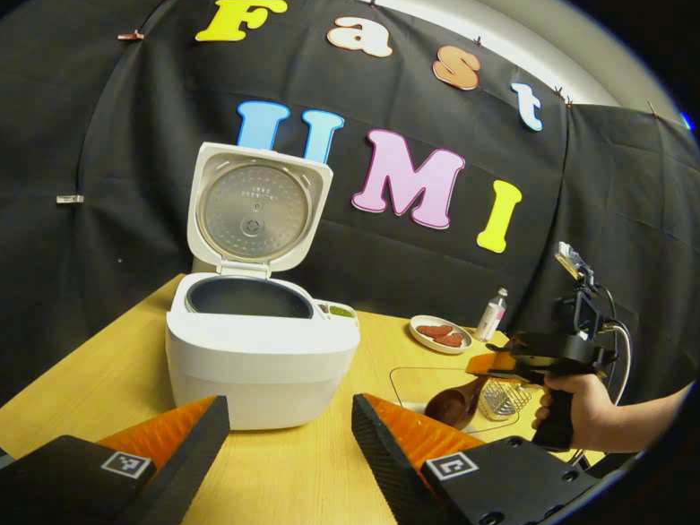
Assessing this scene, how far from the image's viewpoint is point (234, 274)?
49.2 cm

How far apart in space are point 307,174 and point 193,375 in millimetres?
398

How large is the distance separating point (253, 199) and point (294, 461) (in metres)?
0.47

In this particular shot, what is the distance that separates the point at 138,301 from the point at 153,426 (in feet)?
3.11

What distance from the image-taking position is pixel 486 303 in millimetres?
1066

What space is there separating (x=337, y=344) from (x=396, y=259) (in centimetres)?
67.8

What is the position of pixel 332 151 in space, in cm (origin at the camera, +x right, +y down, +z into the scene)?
(-3.9, -38.7, 82.6)

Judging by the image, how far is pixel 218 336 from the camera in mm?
253

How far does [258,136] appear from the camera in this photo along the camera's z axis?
765mm

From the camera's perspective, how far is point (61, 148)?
0.43 m

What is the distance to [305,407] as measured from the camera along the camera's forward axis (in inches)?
12.79

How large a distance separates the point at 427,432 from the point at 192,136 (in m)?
0.96

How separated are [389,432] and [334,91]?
963mm

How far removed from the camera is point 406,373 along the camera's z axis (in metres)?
0.60

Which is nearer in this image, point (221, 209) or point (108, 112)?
point (221, 209)

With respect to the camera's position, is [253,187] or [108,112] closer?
[253,187]

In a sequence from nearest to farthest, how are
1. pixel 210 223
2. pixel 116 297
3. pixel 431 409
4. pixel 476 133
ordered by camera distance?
pixel 431 409 → pixel 210 223 → pixel 116 297 → pixel 476 133

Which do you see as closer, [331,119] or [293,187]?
[293,187]

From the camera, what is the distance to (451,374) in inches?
24.89

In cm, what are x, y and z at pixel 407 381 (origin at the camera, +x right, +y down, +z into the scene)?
(13.5, 28.3, 55.9)

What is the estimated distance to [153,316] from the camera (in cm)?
51.3

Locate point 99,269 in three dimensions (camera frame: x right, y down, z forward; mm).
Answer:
(-808, 22, 668)

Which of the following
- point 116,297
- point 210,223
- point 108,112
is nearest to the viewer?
point 210,223
